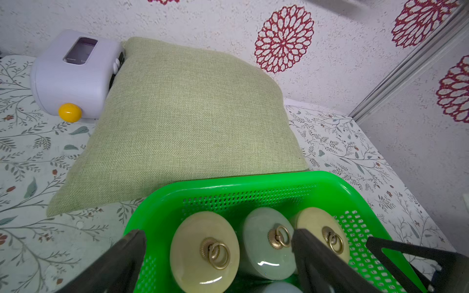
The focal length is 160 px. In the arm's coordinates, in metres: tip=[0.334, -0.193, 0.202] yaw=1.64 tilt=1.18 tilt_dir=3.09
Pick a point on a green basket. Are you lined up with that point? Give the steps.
Green basket: at (289, 192)
Where the gripper would land if it went straight down: (197, 259)
Gap right in the picture ≈ 0.152 m
Gap up in the picture ≈ 0.099 m
Picture right, in the arm's axes = (cos(yaw), sin(yaw)) = (cos(1.64), sin(1.64)) = (-0.069, 0.998)
Picture up, in the arm's axes = (-sin(yaw), cos(yaw)) = (-0.998, -0.069)
Move = gap right × picture right + gap up × picture up = 0.152 × (-0.069, 0.998) + 0.099 × (-0.998, -0.069) = (-0.109, 0.145) m
New position = tip + move = (0.334, -0.193) + (-0.109, 0.145) = (0.225, -0.048) m
Distance to move = √((-0.109)² + 0.145²) = 0.181 m
Lined up (within 0.02 m)? 0.181 ≥ 0.02, so no
